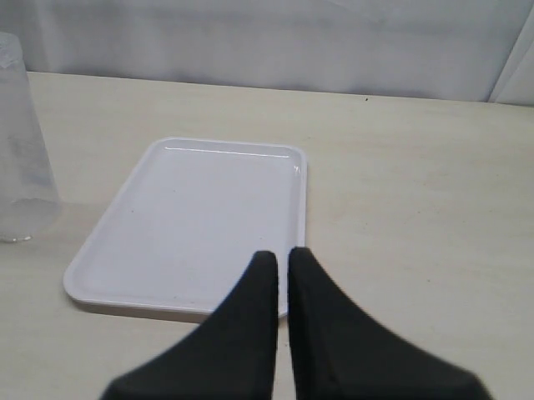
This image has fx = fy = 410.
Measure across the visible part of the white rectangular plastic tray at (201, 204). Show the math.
Real size ≈ 19.8 cm
Opposite edges: (100, 219), (304, 234)
Apparent size = √((304 − 100)² + (234 − 219)²) = 205 px
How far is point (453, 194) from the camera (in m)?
0.481
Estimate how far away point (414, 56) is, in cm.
66.9
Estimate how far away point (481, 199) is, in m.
0.476
